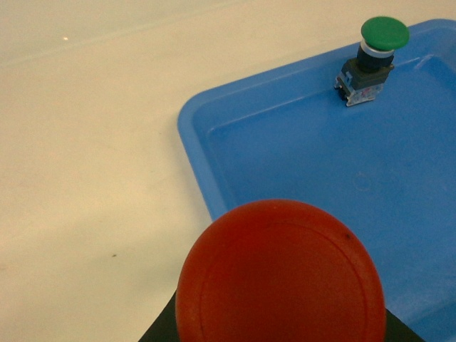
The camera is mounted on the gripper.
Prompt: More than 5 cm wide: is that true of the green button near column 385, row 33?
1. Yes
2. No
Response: 2.

